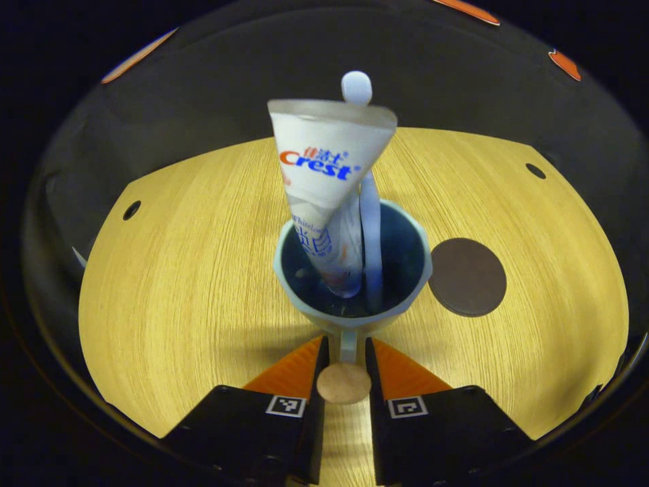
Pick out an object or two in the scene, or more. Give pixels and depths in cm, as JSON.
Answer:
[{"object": "wooden desktop", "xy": [186, 270], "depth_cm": 24.1}]

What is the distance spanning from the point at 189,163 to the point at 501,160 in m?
0.68

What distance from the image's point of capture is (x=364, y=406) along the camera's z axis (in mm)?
136

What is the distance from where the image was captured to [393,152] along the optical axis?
32.9cm

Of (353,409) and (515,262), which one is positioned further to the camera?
(515,262)

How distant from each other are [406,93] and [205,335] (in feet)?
1.62

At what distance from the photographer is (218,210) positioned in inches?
11.57

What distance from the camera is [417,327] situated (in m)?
0.18

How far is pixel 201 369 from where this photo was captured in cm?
16.8

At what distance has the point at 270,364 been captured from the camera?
17.3cm

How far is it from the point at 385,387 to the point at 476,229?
0.24 meters

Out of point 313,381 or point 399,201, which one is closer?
point 313,381

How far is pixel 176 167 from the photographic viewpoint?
39.9cm

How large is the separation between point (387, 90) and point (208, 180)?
1.176ft

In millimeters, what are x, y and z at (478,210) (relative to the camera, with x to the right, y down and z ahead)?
(212, -54, 243)

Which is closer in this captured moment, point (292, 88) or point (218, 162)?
point (292, 88)

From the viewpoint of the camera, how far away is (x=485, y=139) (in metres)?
0.36

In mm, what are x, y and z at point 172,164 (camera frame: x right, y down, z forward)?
(-353, -205, 374)
